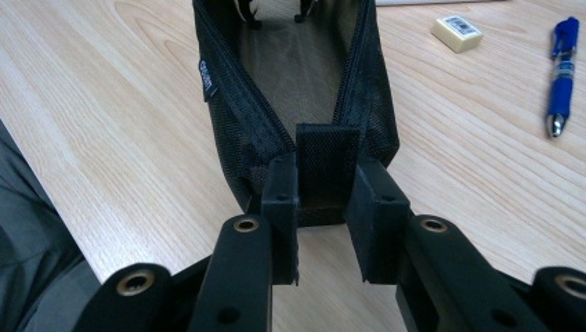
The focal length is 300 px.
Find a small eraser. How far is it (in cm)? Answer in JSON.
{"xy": [455, 31], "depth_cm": 23.4}
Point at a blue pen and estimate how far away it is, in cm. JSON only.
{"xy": [567, 28], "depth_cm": 24.0}
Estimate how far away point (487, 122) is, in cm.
19.7
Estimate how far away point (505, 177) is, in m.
0.173
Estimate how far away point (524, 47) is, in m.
0.242
